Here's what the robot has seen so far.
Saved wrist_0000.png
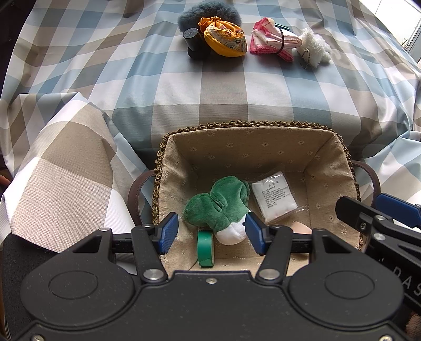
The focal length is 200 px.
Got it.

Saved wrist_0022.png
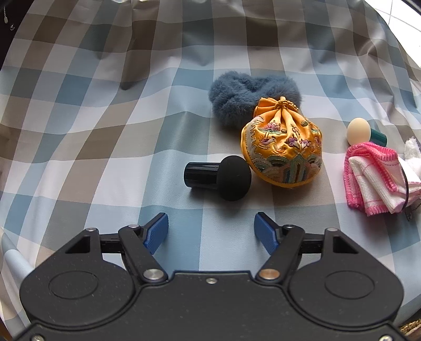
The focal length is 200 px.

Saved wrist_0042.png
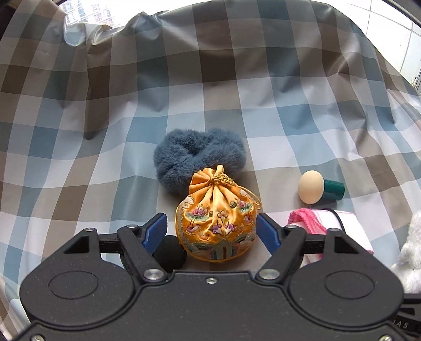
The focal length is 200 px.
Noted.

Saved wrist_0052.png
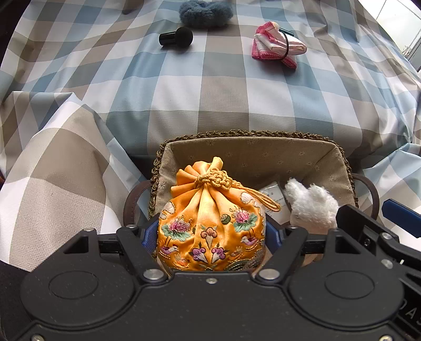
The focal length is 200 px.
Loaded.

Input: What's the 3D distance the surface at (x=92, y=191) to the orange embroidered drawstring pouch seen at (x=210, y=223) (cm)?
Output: Straight line: 8.8 cm.
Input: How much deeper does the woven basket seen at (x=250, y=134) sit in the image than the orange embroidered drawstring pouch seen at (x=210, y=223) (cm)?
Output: About 11.6 cm further away.
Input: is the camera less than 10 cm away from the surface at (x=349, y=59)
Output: No
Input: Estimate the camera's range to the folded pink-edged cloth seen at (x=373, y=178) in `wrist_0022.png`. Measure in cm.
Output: That's 12.9 cm.
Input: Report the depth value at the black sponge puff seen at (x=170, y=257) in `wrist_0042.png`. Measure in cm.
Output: About 16.8 cm from the camera.
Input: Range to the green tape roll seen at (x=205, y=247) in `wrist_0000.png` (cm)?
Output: That's 21.8 cm.
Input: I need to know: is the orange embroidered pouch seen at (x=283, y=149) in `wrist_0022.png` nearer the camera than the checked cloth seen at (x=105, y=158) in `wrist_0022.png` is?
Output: Yes
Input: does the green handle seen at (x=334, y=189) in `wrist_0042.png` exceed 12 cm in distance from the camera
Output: Yes
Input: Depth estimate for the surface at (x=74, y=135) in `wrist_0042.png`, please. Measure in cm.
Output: 31.8 cm or so.
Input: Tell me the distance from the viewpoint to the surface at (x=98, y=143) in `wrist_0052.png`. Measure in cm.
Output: The depth is 17.1 cm.
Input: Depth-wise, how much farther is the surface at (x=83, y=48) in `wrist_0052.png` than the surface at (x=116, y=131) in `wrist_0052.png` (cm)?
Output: 6.8 cm behind.
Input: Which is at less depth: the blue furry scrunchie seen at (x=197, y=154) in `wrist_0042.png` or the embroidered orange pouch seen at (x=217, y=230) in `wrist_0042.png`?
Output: I'd say the embroidered orange pouch.
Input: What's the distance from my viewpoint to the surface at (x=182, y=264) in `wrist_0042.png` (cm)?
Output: I'd say 17.5 cm.
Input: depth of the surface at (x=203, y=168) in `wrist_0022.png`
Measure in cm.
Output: Its depth is about 16.6 cm.
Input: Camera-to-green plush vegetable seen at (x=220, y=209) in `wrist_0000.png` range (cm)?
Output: It's roughly 22.7 cm from the lens.
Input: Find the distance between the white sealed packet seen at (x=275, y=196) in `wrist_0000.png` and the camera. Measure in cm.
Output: It's 25.5 cm away.
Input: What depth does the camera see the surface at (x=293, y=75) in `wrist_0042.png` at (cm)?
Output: About 31.4 cm from the camera.
